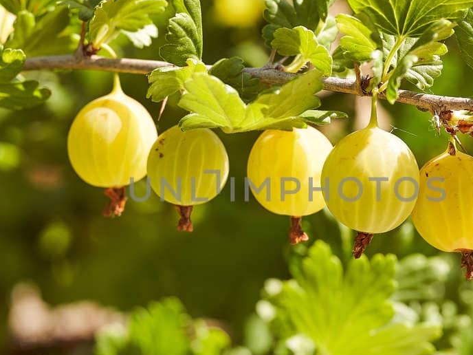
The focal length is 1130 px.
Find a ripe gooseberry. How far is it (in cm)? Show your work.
Position in the image: (112, 144)
Opposite edges: (106, 215), (116, 76)
Span in pixels = sqrt((116 - 106)**2 + (215 - 76)**2) = 139 px
Actual span ~ 2.6 cm
Depth = focal length * actual span / span in pixels = 1130 * 2.6 / 139 = 21.1 cm
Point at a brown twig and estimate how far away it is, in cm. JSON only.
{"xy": [344, 89], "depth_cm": 19.3}
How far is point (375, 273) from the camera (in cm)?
25.1
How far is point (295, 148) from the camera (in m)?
0.199
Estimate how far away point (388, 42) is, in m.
0.195
